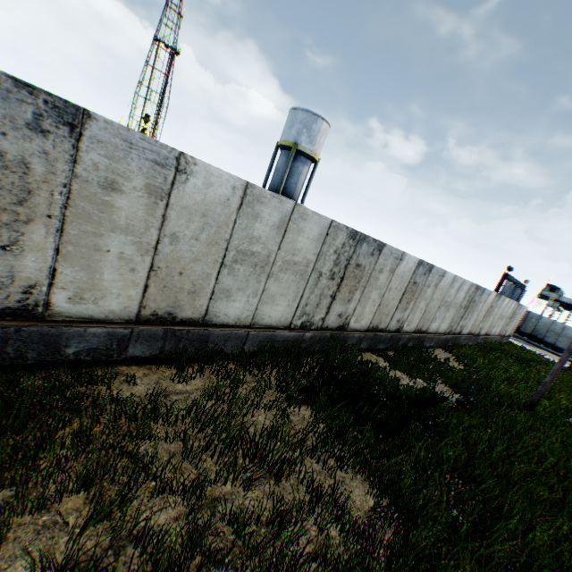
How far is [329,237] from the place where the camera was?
6914 millimetres

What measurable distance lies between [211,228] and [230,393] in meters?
2.92

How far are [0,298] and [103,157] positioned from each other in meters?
2.29

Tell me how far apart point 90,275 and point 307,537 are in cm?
458

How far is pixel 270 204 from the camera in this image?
5578 mm

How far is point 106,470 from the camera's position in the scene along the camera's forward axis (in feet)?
10.6

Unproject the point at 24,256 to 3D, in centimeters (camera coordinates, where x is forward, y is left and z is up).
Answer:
(372, 340, 39)

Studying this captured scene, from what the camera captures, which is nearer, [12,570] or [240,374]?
[12,570]

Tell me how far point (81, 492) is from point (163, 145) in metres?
4.40

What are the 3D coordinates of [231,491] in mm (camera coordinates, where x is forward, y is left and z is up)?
(3688, 709, -2645)

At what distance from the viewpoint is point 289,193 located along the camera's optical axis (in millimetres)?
27234

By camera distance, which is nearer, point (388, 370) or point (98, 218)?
point (98, 218)

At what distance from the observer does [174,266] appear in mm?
4957

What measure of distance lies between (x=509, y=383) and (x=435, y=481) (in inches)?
412

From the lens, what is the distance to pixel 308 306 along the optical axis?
7496 millimetres

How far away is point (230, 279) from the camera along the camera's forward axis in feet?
18.8

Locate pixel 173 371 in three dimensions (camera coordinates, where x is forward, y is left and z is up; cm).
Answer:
(551, 216, -164)

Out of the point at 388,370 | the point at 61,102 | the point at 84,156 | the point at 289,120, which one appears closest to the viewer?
the point at 61,102

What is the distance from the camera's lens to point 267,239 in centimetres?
588

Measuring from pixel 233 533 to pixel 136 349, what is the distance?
3.26 m

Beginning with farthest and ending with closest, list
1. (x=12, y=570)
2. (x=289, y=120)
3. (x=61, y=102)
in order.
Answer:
(x=289, y=120)
(x=61, y=102)
(x=12, y=570)

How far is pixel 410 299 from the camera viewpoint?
10.9 m

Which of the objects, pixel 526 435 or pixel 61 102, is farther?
pixel 526 435
